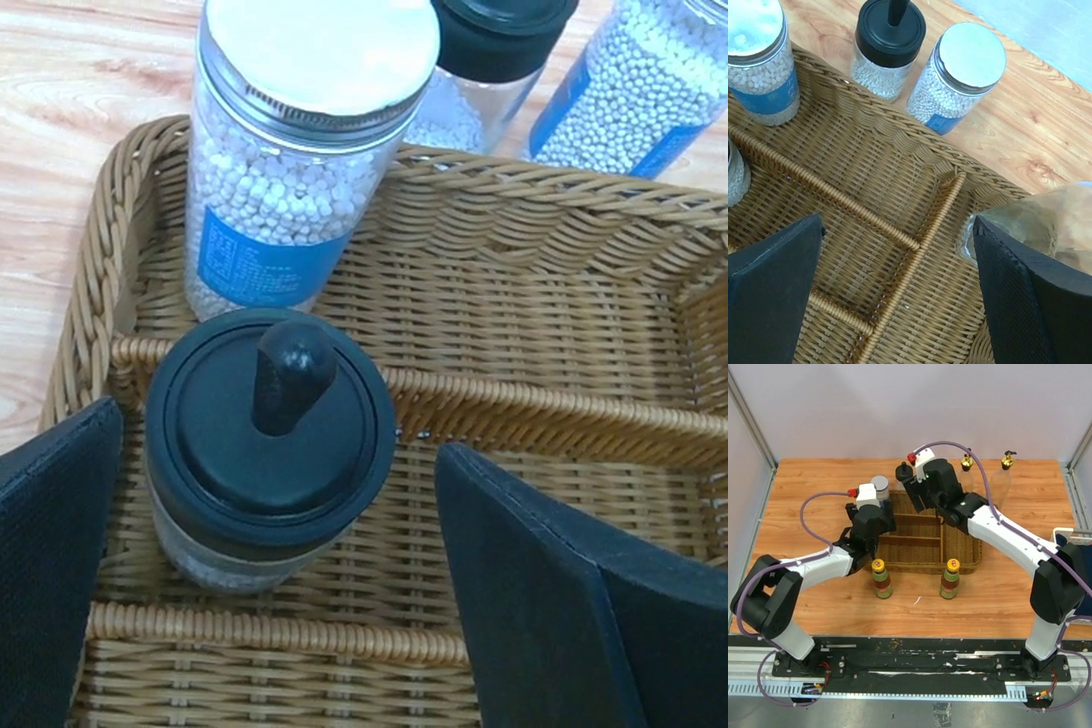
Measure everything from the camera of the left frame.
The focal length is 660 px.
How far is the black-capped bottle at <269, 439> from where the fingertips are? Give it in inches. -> About 0.2 inches.
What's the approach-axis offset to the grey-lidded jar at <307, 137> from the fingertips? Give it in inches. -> About 2.3 inches.
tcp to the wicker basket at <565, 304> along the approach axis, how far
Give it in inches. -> About 5.7 inches.
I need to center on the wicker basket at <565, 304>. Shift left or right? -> Right.
